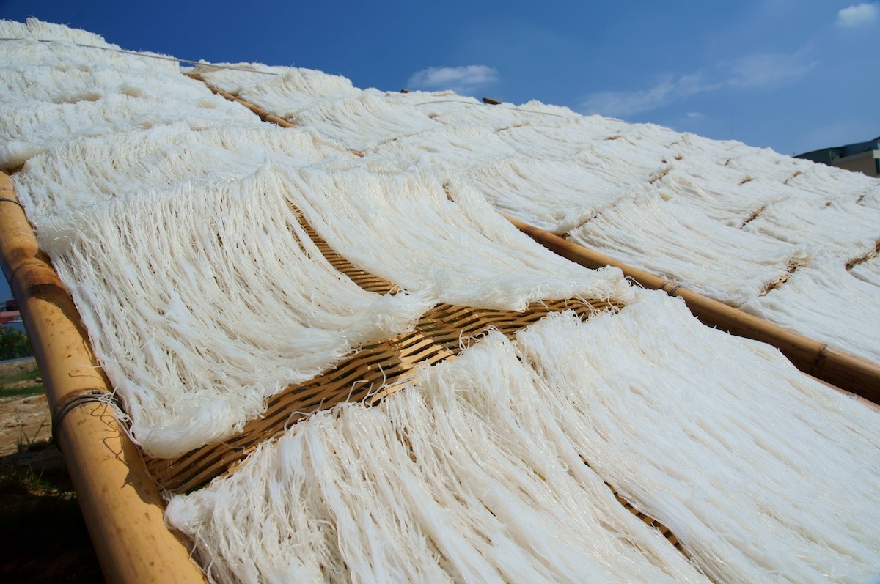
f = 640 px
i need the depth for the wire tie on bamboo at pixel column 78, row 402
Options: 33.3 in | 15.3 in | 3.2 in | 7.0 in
33.3 in
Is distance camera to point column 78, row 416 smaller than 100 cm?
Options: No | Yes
Yes
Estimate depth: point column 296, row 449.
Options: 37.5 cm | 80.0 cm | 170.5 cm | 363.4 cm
80.0 cm
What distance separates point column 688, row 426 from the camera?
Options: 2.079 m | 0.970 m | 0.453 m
0.970 m
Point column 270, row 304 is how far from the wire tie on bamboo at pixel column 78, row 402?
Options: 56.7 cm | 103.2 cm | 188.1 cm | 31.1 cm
31.1 cm
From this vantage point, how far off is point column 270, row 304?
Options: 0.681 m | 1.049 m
1.049 m
